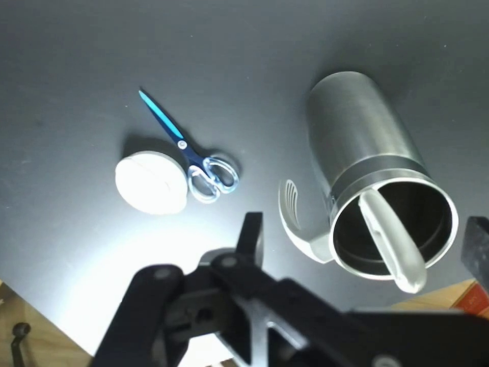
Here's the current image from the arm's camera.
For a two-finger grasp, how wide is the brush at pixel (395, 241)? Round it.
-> 2 cm
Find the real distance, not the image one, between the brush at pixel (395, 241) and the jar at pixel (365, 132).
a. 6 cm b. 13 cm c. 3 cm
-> b
